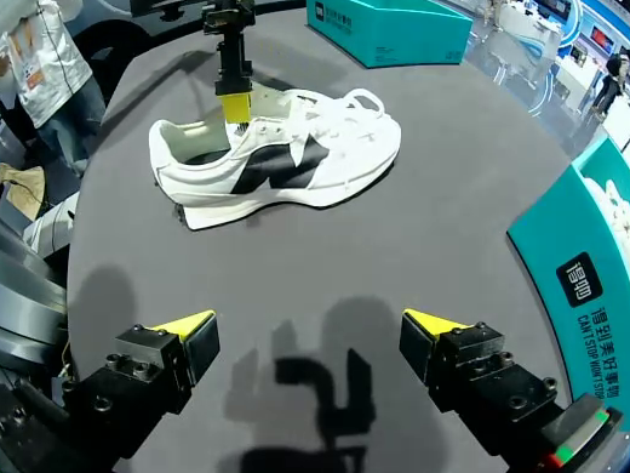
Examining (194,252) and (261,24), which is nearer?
(194,252)

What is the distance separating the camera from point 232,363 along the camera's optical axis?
21.8 cm

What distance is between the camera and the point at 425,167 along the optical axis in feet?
1.040

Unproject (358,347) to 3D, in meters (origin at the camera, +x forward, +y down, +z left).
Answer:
(0.224, 0.105, -0.041)

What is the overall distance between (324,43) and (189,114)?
15.18 inches

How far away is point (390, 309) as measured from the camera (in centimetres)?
23.9

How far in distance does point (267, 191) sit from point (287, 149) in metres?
0.051

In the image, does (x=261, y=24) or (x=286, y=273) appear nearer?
(x=286, y=273)

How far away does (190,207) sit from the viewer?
254 mm

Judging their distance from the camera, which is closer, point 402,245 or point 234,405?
point 234,405

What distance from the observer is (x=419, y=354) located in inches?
3.60

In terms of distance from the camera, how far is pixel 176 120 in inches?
15.09

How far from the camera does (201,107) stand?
0.396m

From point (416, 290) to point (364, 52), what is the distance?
0.466 m

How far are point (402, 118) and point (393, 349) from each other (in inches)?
13.26

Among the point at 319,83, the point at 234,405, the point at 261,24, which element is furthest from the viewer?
the point at 261,24

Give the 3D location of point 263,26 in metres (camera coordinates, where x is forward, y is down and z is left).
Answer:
(0.609, -0.674, 0.163)

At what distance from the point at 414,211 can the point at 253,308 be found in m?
0.210

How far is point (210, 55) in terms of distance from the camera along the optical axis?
51.5cm

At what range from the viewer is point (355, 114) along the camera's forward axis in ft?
0.839

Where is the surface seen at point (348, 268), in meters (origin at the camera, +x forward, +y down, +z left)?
(0.260, 0.033, -0.034)

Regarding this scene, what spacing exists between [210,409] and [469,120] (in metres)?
0.563

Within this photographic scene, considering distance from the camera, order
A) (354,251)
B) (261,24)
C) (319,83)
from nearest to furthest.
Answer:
(354,251)
(319,83)
(261,24)
